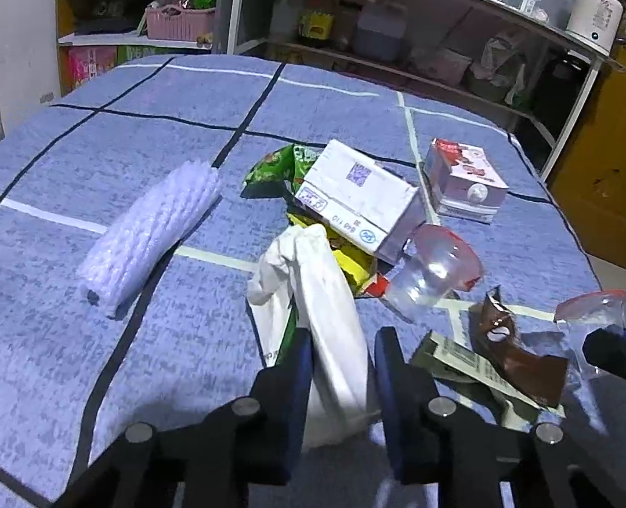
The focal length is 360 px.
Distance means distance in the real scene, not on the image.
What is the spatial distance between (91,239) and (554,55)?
146.2 cm

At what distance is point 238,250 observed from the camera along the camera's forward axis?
0.203 m

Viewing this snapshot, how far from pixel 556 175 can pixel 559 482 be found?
1.280 m

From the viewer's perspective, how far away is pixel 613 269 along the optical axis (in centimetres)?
111.6

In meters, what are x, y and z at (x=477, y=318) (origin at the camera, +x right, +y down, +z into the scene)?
(0.096, 0.039, 0.193)

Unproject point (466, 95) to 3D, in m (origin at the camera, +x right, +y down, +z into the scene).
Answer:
(0.507, -0.535, 1.036)

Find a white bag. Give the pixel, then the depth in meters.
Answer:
(330, 323), 0.120 meters

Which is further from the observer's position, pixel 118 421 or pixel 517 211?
pixel 517 211

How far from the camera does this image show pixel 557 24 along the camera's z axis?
72.5 cm

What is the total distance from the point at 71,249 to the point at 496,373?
243 mm

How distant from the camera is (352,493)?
0.388 feet

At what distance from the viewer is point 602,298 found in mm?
129

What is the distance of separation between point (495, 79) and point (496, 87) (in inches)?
1.10

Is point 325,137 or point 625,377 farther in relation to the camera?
point 325,137

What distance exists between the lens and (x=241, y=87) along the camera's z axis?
380mm

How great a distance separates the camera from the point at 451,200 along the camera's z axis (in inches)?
9.83

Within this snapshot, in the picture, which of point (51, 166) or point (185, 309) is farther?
point (51, 166)

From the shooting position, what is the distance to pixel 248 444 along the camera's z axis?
0.227 feet
